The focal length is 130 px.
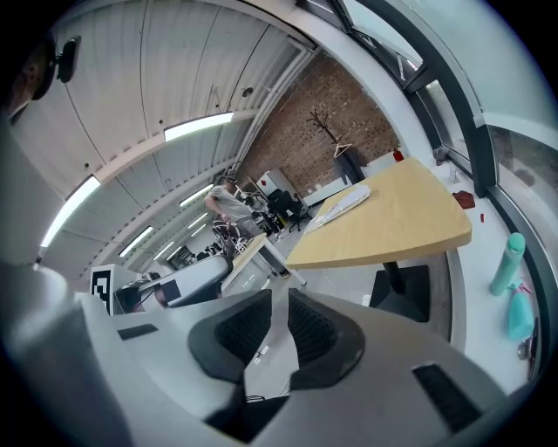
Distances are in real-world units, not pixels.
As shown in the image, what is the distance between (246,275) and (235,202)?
182.3cm

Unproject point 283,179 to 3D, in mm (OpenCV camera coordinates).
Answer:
(82, -1248, 3446)

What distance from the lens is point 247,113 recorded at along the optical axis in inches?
93.43

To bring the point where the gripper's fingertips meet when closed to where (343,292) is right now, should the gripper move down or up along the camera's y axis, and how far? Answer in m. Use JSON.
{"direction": "down", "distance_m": 0.523}

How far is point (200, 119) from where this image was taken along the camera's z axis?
4.619 ft

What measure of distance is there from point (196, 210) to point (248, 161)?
318.9cm

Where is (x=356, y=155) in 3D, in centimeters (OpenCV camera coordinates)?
(143.2, -132.7, 213.9)

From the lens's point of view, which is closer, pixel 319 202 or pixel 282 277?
pixel 282 277

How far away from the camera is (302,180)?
11.028 ft

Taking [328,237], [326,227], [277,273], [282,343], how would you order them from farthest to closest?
1. [277,273]
2. [282,343]
3. [326,227]
4. [328,237]

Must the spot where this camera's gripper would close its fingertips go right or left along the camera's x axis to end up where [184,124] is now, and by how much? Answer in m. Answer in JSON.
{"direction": "left", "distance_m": 1.284}

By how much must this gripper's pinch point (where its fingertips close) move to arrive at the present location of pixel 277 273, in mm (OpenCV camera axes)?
(-42, 716, 1933)

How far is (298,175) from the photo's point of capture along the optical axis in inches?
130.89

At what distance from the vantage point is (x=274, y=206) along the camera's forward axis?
2658 millimetres

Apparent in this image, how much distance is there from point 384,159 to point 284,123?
2.228m

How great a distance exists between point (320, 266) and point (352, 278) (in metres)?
0.884

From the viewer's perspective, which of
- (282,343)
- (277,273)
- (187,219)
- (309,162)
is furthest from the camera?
(187,219)

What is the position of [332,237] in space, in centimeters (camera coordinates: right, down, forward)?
(19.2, 4.6, 47.0)

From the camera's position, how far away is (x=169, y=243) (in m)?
4.560

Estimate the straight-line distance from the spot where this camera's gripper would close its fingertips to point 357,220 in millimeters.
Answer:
444

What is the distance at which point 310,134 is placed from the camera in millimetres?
2446

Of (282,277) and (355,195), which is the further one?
(282,277)

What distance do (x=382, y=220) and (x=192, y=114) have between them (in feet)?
9.101

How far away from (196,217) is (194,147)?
351.4cm

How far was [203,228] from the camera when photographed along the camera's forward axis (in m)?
5.242

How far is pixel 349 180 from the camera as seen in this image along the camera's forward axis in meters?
2.517

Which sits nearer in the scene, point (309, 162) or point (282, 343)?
point (282, 343)
